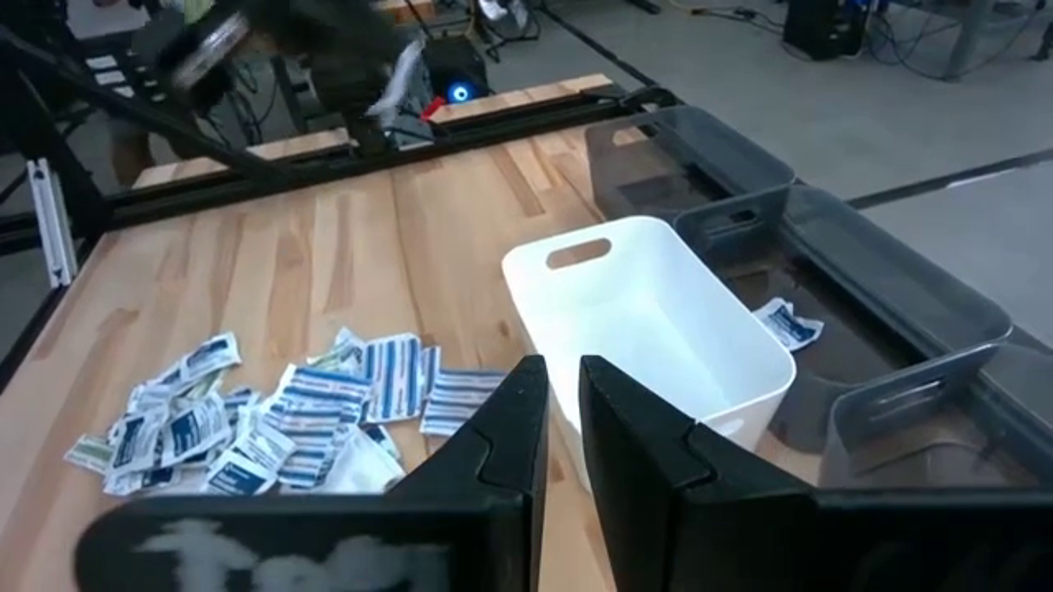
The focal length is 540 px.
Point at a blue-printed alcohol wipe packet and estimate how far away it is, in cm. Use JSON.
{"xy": [795, 329], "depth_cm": 44.3}
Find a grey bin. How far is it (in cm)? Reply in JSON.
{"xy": [675, 163], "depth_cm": 64.1}
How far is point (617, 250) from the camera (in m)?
0.453
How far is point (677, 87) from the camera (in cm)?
302.2
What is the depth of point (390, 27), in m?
0.300
